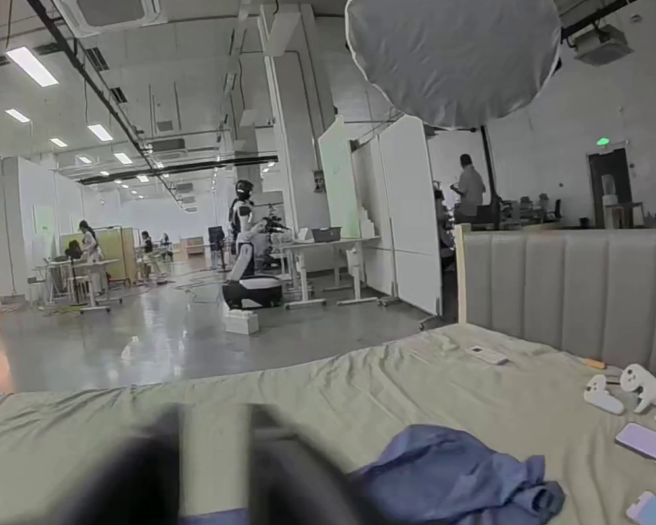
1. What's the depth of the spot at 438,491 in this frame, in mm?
Depth: 556 mm.
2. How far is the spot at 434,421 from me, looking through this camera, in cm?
It's roughly 80.4 cm from the lens.
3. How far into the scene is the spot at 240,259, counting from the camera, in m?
Roughly 4.443 m.
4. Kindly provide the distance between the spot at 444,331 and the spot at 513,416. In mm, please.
Straight line: 656 mm.
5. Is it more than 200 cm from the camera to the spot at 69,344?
yes
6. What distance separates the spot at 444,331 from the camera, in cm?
Its depth is about 141.3 cm.
